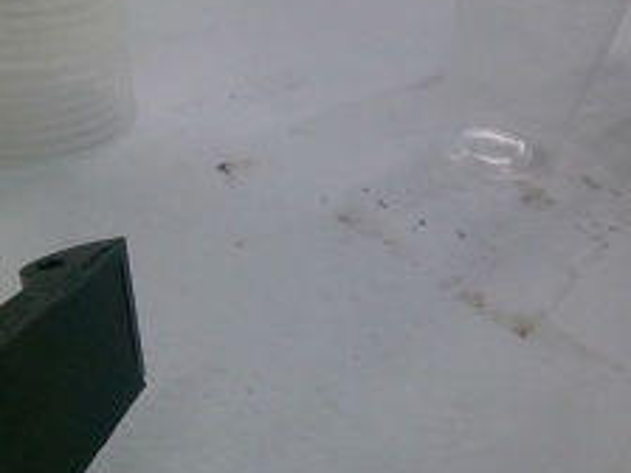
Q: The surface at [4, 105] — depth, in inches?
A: 8.1 in.
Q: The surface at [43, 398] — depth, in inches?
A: 2.9 in.
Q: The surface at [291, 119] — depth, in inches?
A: 10.3 in.
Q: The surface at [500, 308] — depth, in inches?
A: 7.1 in.
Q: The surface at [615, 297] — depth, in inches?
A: 7.4 in.
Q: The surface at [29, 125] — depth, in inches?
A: 8.4 in.
